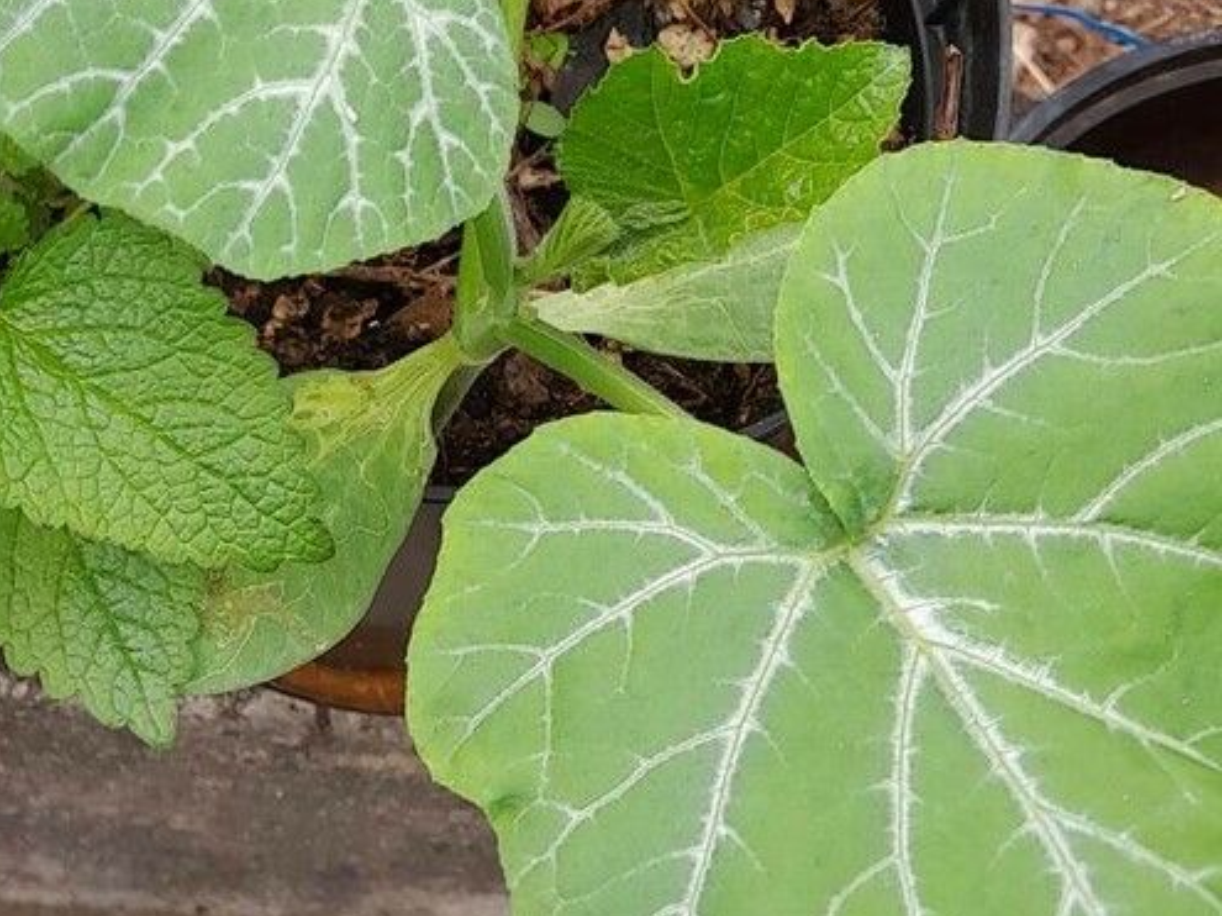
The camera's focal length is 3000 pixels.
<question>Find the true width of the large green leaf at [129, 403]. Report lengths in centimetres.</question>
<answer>It's about 7.1 centimetres across.</answer>
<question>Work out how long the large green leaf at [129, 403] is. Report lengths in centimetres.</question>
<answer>Roughly 10.3 centimetres at its longest.</answer>
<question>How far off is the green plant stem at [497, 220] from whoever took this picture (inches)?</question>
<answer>Looks like 30.2 inches.</answer>
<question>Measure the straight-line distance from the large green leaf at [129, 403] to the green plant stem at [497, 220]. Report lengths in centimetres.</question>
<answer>roughly 10.5 centimetres</answer>
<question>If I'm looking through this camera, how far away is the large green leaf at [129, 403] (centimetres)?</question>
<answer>Roughly 74.6 centimetres.</answer>
